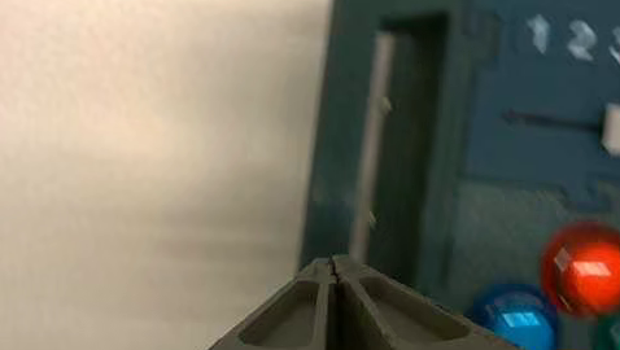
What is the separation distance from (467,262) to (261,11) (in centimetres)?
15.1

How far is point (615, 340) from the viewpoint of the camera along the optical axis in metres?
0.196

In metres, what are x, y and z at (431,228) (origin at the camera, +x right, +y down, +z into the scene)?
(0.041, 0.018, 0.193)

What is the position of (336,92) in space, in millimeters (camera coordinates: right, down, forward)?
(9, -28, 193)

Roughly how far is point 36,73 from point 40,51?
0.41 inches

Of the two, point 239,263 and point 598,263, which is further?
point 239,263

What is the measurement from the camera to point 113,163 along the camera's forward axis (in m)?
0.262

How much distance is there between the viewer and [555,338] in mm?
194

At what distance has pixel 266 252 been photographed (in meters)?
0.271

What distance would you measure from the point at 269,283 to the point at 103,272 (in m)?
0.079

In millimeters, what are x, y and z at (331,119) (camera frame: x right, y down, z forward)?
(7, -19, 194)

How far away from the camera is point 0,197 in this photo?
10.10 inches

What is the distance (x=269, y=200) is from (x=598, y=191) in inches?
5.54

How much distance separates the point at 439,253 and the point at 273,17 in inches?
5.50

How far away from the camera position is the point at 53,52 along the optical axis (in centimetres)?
25.7

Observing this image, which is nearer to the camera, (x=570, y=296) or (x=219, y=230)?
(x=570, y=296)

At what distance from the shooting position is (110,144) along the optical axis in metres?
0.261

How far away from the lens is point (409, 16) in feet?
0.622

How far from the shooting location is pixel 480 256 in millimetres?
193

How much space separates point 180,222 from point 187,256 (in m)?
0.017

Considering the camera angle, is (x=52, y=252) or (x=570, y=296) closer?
(x=570, y=296)
